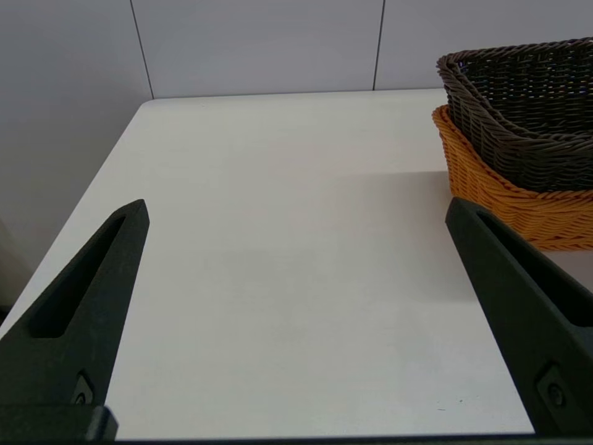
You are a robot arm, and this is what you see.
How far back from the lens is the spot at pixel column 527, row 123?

19.6 in

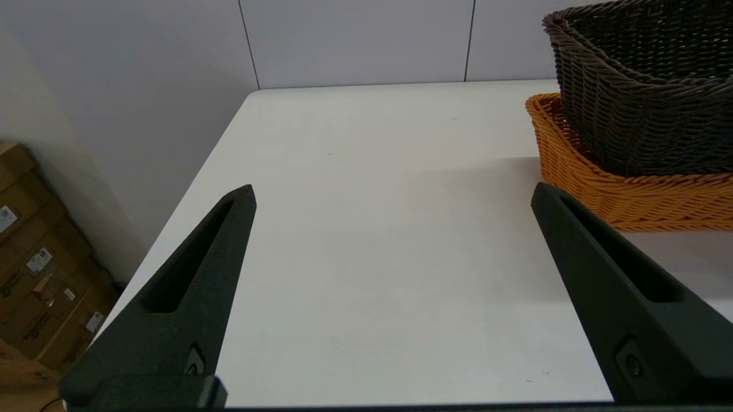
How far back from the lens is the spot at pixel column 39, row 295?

32.5 in

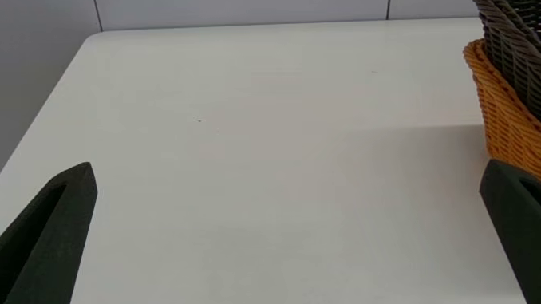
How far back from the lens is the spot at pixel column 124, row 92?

22.6 in

